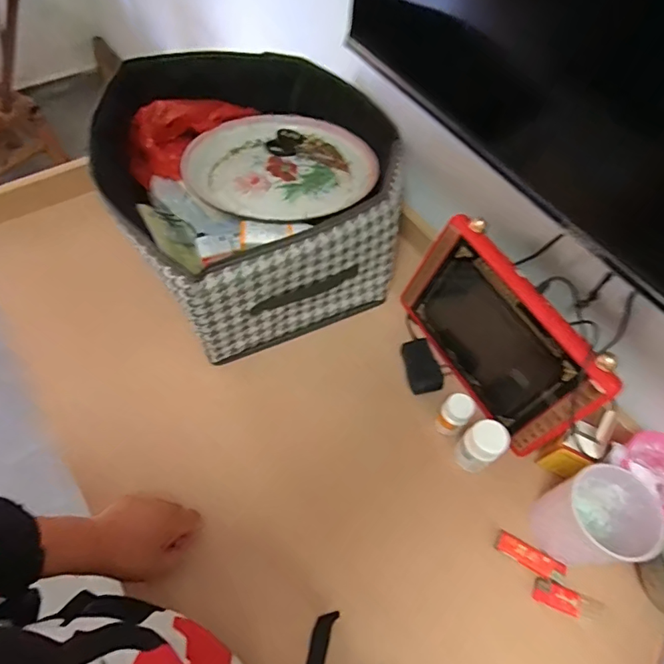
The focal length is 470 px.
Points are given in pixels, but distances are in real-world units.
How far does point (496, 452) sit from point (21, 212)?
78.3 centimetres

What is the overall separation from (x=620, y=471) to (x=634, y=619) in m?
0.173

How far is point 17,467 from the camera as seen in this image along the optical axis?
160.1cm

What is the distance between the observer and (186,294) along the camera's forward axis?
19.88 inches

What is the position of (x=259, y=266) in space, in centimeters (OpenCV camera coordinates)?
(-8.0, -7.3, 51.9)

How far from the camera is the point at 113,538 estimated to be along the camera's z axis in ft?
1.413

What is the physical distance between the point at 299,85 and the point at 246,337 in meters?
0.455

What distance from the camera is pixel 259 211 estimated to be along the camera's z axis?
68.8 cm

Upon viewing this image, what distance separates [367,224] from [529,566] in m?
0.437

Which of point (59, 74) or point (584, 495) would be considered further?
point (59, 74)

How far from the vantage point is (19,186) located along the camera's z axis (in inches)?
28.10

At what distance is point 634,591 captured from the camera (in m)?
0.522

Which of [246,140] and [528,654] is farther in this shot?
[246,140]

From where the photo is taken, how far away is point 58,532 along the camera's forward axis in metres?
0.410

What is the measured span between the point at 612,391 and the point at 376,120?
501mm

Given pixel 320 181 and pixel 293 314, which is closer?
pixel 293 314

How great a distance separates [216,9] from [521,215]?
2.831 feet

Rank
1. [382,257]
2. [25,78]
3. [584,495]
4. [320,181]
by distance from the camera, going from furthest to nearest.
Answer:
[25,78]
[320,181]
[382,257]
[584,495]

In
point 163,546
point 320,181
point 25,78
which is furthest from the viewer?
point 25,78

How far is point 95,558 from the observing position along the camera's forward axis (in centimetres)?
42.0

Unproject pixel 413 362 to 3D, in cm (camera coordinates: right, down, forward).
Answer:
(11.1, 4.2, 64.3)

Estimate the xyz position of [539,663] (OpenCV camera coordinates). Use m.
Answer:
(0.217, 0.346, 0.490)

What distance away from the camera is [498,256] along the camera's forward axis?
0.561m
